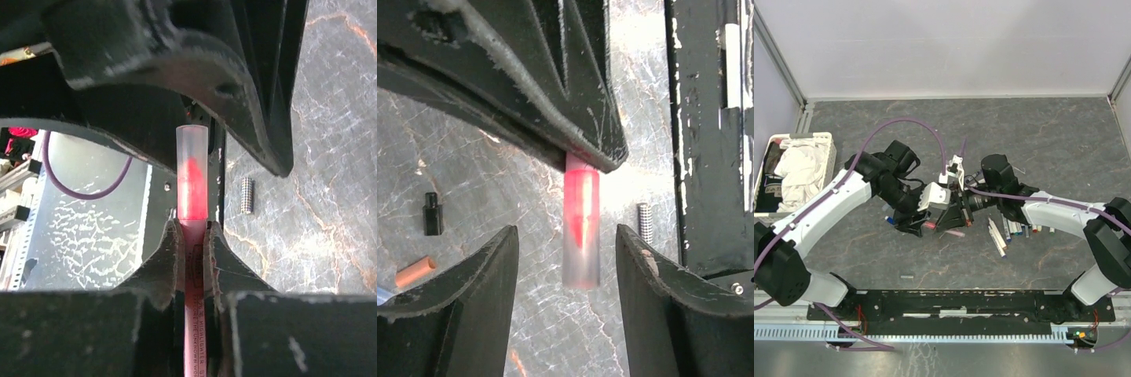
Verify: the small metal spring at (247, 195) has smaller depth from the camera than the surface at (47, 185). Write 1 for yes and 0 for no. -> 1
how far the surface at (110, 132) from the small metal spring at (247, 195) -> The Euclidean distance from the surface at (110, 132) to the small metal spring at (247, 195) measures 8.7 inches.
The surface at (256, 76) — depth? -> The surface at (256, 76) sits 4.5 inches from the camera.
